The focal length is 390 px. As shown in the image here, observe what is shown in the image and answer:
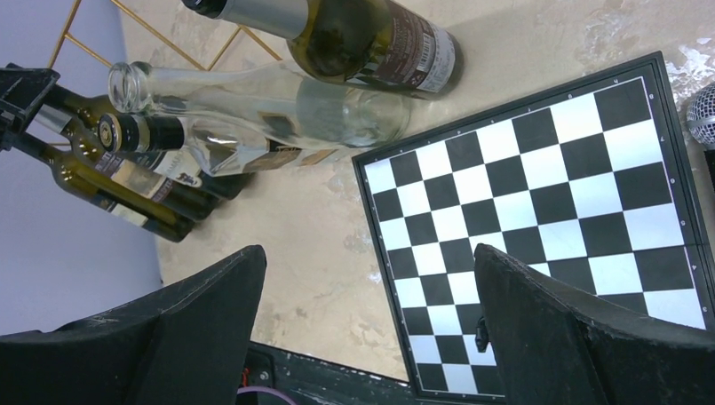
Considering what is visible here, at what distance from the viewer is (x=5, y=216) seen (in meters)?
0.676

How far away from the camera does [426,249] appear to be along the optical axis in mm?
439

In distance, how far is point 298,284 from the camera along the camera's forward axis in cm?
59.5

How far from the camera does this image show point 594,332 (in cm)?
6.8

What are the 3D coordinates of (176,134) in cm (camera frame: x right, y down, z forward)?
(-14.7, -5.5, 31.6)

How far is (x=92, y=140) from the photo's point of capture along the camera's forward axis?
0.546 metres

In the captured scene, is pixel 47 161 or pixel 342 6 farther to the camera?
pixel 47 161

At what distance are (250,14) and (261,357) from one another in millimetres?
593

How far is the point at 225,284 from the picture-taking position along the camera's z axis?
12.2 cm

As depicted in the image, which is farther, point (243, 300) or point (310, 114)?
point (310, 114)

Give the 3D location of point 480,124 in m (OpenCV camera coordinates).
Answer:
(0.124, -0.078, 0.386)

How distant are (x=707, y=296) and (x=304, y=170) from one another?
459 millimetres

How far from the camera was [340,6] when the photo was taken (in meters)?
0.246

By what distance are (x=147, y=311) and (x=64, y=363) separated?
2.5 cm

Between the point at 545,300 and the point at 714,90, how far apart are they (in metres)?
0.306

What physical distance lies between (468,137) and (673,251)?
0.667ft

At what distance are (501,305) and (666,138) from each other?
31.5 cm

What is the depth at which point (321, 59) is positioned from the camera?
260mm

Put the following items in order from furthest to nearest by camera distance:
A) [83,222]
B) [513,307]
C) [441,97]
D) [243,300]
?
[83,222], [441,97], [243,300], [513,307]

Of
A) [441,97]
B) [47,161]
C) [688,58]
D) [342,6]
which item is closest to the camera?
[342,6]

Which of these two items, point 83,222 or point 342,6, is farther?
point 83,222

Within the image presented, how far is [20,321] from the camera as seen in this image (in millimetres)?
685

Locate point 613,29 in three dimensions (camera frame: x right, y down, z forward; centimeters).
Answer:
(22.4, -15.1, 32.8)
